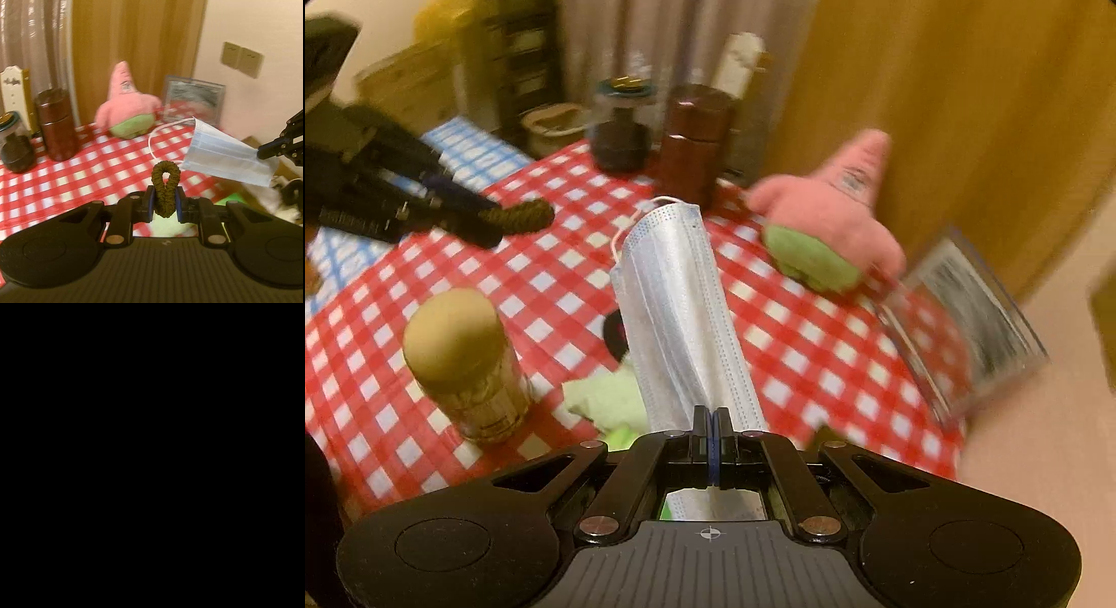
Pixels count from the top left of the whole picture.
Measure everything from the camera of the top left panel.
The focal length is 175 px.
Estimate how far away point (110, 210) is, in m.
0.088
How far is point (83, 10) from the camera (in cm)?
34.0
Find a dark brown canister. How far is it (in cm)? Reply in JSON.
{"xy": [56, 126], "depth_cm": 38.5}
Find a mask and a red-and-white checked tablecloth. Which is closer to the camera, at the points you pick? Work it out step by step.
Mask: pixel (224, 155), depth: about 23.3 cm
Red-and-white checked tablecloth: pixel (77, 172), depth: about 43.1 cm
Depths: 23.3 < 43.1
Closer to the camera: mask
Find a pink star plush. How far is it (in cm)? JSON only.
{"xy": [126, 109], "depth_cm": 48.9}
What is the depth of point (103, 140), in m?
0.535
